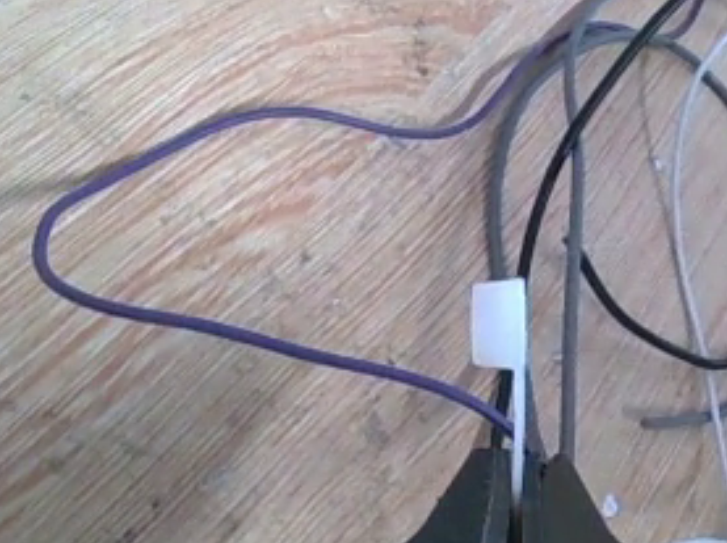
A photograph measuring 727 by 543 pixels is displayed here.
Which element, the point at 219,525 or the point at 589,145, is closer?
the point at 219,525

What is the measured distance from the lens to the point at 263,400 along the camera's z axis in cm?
18.3

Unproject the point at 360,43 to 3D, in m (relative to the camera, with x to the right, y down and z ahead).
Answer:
(0.000, -0.047, 0.219)

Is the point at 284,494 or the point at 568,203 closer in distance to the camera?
the point at 284,494

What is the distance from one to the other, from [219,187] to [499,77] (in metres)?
0.08

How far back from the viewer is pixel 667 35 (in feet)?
0.92

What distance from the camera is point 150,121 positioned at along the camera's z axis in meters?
0.19

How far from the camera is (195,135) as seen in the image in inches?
7.53

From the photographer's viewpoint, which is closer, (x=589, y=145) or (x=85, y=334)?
(x=85, y=334)

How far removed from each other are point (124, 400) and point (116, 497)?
16 mm

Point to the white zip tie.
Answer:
(499, 331)

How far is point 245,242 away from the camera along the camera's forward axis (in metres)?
0.19

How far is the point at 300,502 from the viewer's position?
18.1cm

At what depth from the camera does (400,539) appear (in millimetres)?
189

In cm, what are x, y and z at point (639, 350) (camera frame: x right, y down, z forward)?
(6.6, 1.9, 23.8)

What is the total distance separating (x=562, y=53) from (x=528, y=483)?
6.09 inches

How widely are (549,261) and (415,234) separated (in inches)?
1.43

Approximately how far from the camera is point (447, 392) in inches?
7.93
